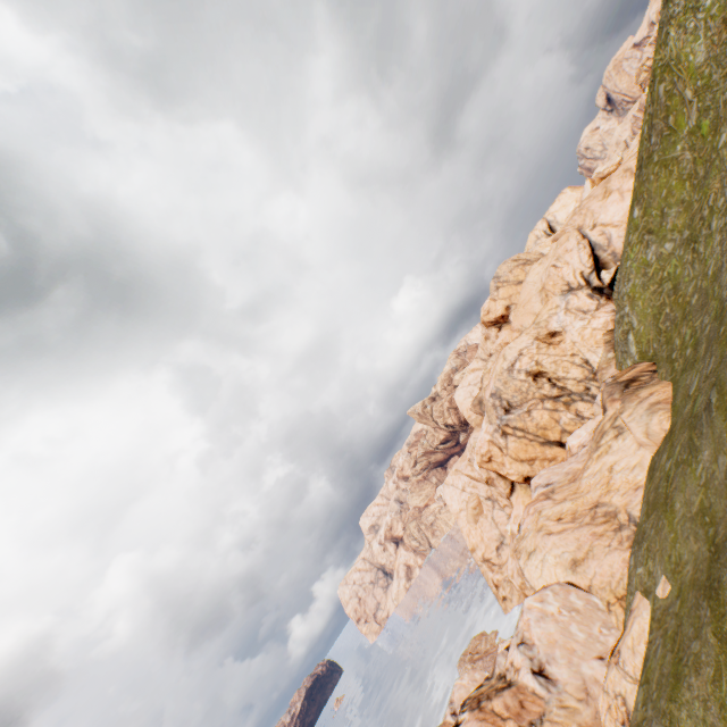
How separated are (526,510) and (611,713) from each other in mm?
16571

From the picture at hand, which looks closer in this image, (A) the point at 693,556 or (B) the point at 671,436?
(A) the point at 693,556

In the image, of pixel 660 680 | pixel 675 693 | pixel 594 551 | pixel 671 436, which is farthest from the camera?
pixel 594 551

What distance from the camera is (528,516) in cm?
3055

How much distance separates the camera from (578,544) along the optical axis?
24.2m

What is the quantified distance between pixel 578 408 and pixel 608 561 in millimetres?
26320

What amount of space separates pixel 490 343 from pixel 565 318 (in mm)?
24095

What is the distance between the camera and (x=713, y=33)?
996 inches

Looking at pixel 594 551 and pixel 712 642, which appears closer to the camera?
pixel 712 642

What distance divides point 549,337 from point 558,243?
14.0 meters

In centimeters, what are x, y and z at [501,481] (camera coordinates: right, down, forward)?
(2165, 1845, 5703)

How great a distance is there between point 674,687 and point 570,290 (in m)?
46.3

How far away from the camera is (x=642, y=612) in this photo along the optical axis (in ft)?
55.3

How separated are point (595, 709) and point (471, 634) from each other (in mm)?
66397

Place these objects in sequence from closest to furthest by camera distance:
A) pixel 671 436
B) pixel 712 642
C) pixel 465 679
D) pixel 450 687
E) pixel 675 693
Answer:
pixel 712 642 < pixel 675 693 < pixel 671 436 < pixel 465 679 < pixel 450 687

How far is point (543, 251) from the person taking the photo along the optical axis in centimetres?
7106

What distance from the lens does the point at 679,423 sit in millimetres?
19859

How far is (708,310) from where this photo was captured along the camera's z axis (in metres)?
22.0

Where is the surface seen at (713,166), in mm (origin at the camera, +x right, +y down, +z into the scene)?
(24147, -13580, 25047)

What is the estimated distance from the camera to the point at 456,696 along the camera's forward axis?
40469 millimetres

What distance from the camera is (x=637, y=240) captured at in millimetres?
34312

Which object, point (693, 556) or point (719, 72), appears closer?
point (693, 556)

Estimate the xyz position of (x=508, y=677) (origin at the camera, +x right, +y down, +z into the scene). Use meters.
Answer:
(7.74, 16.80, 19.44)
